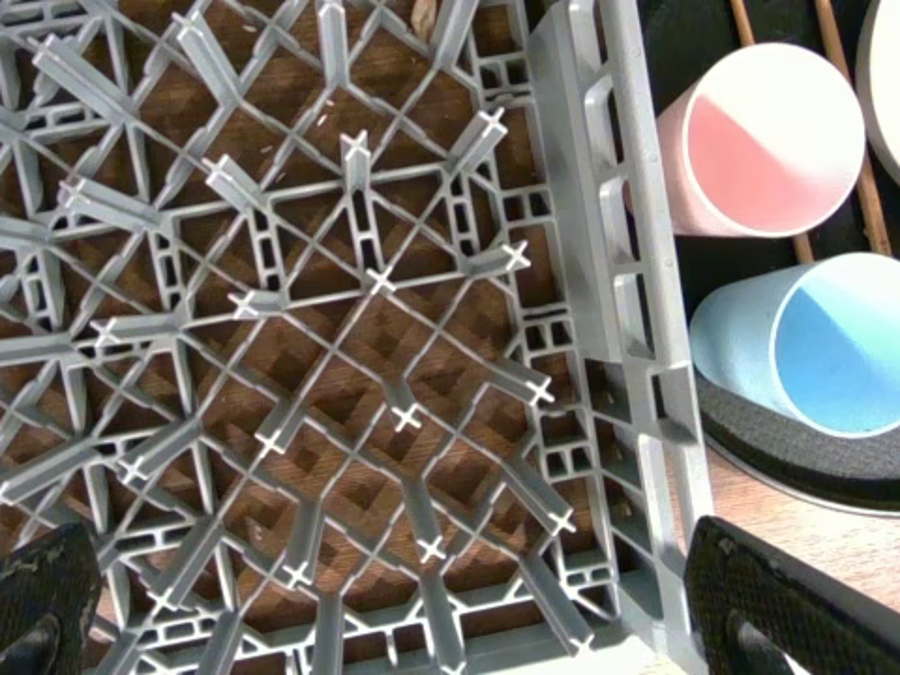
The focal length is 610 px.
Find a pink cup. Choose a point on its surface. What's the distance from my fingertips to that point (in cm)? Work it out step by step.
Where the fingertips would meet: pixel (390, 554), depth: about 9.5 cm
Pink cup: pixel (760, 130), depth: about 26.3 cm
Ahead = object depth - fingertip depth = 26.3 - 9.5 = 16.8 cm
Right of the fingertips: about 15.9 cm
Down from the fingertips: about -12.5 cm
Straight-line distance = sqrt(ahead^2 + right^2 + down^2) = sqrt(16.8^2 + 15.9^2 + (-12.5)^2) = 26.3 cm
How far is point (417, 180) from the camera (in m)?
0.31
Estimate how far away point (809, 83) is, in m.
0.25
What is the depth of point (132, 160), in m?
0.30
